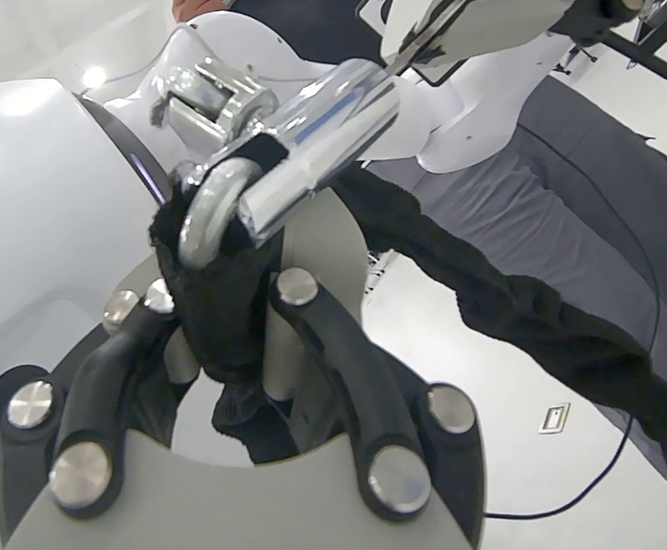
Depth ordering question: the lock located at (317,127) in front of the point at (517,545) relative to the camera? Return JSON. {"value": true}
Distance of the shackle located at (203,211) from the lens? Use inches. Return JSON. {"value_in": 2.8}
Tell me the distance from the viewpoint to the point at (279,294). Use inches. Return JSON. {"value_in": 3.2}
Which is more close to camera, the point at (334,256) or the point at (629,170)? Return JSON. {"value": "point at (334,256)"}
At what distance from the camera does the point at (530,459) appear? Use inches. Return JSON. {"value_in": 71.2}
